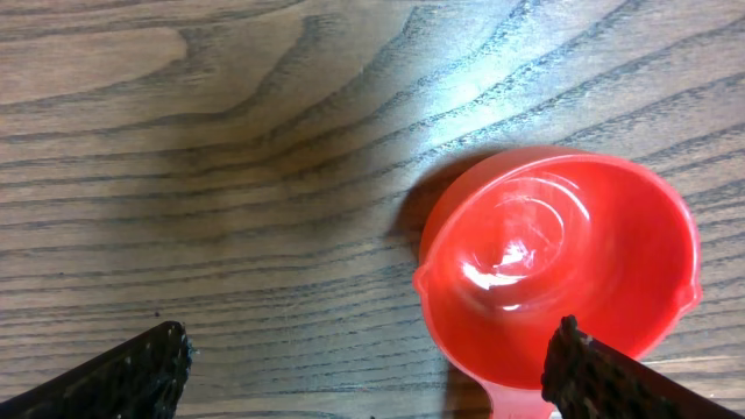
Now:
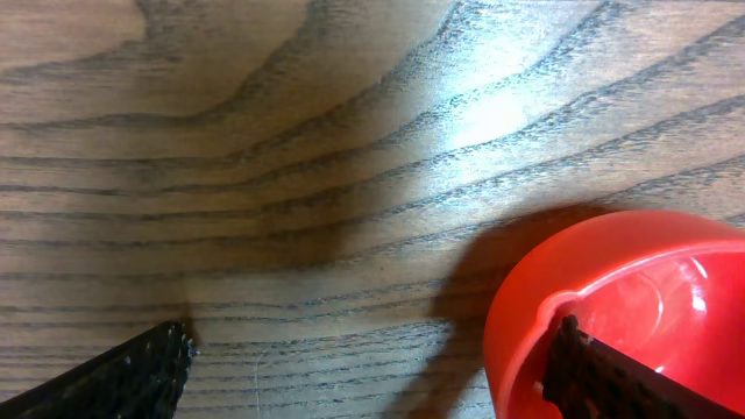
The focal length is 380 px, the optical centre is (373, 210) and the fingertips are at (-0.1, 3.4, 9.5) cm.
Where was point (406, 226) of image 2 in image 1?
[394, 182]
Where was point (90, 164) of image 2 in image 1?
[151, 155]
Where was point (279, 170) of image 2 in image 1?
[293, 147]
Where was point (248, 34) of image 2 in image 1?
[261, 46]
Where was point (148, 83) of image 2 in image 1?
[191, 90]
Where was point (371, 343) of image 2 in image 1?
[375, 281]
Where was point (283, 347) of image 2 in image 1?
[305, 290]
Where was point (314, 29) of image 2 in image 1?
[310, 38]
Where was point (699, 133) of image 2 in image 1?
[616, 88]
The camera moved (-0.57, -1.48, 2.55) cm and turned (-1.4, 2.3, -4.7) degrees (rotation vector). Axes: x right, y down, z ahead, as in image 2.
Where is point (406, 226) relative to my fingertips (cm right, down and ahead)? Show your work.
Same point in image 1: (394, 182)
Lens distortion: small
With the camera's turn undone = (394, 182) rotated by (1.4, -2.3, 4.7) degrees = (381, 174)
Shift in y = 174 - 226 = -52 px
Pixels from centre = 174 - 210 = -36 px
Depth = (focal length * move down - pixels from centre * move ahead) / shift = (380 * (-1.48) - (-36) * 2.55) / (-52) = (-562.4 - (-91.8)) / (-52) = -470.6 / (-52) = 9.1 cm
Right of the camera = (x - centre x) * depth / focal length = (406 - 373) * 9.1 / 380 = 0.8 cm
Down from the camera = (y - centre y) * depth / focal length = (226 - 210) * 9.1 / 380 = 0.4 cm
From the fingertips = (right, down, depth) - fingertips = (0.8, 0.4, 9.1) - (-0.1, 3.4, 9.5) = (0.9, -3.0, -0.4) cm
Between the fingers? no
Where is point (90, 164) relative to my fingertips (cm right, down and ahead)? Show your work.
Same point in image 1: (151, 155)
Lens distortion: small
With the camera's turn undone = (151, 155) rotated by (1.4, -2.3, 4.7) degrees = (135, 125)
Shift in x = 135 - 90 = 45 px
Pixels from centre = 135 - 373 = -238 px
Depth = (focal length * move right - pixels from centre * move ahead) / shift = (380 * (-0.57) - (-238) * 2.55) / 45 = (-216.6 - (-606.9)) / 45 = 390.3 / 45 = 8.7 cm
Right of the camera: about -6.6 cm
Down from the camera: about -1.1 cm
From the fingertips = (right, down, depth) - fingertips = (-6.6, -1.1, 8.7) - (-0.1, 3.4, 9.5) = (-6.5, -4.5, -0.8) cm
Between the fingers? no
